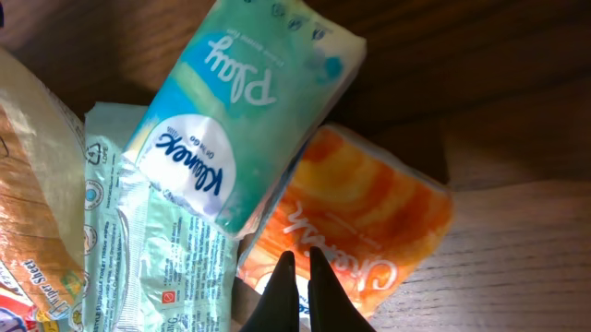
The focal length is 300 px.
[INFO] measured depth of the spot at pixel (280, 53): 0.09 meters
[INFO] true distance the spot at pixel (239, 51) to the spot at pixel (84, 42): 0.12 meters
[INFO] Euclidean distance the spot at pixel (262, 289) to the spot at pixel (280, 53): 0.09 meters
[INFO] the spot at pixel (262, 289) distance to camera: 0.12 meters
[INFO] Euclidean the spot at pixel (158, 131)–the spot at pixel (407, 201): 0.08 meters
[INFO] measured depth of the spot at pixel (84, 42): 0.16 meters
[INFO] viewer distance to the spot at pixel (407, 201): 0.09 meters
